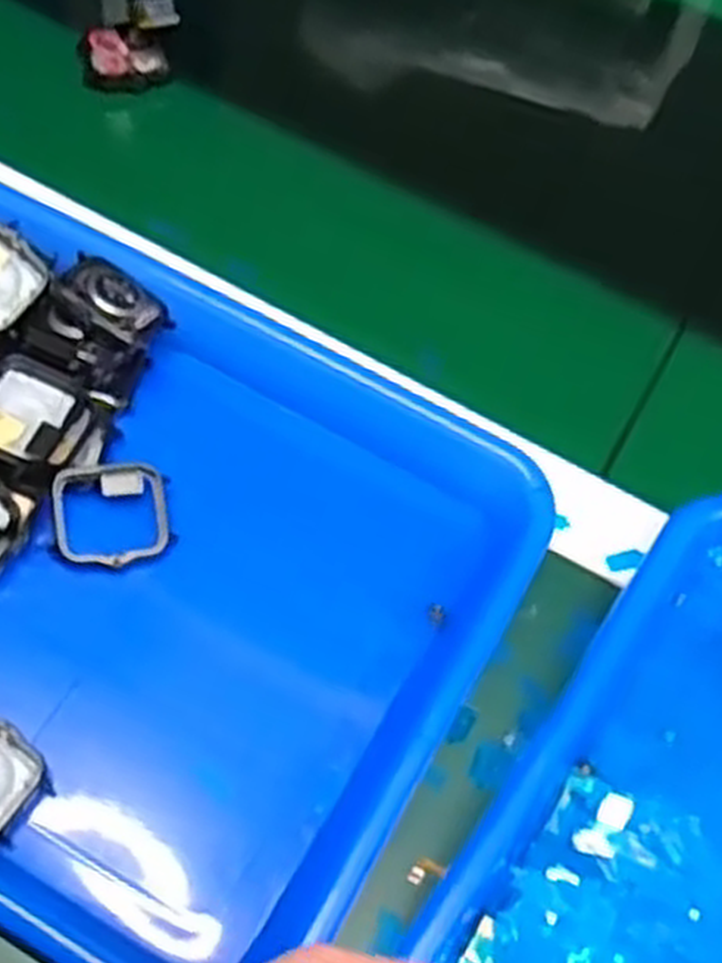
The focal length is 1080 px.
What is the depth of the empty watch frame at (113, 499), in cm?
42.1
